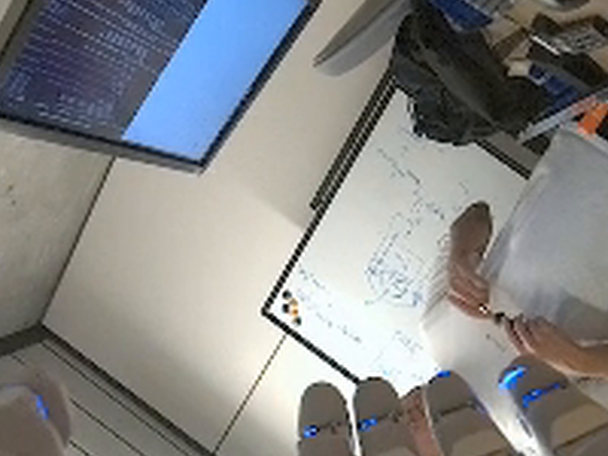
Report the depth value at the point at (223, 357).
254.6 centimetres
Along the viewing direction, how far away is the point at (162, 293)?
259.5 centimetres
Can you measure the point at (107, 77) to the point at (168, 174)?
161.8 centimetres
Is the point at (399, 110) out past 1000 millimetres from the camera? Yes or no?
yes
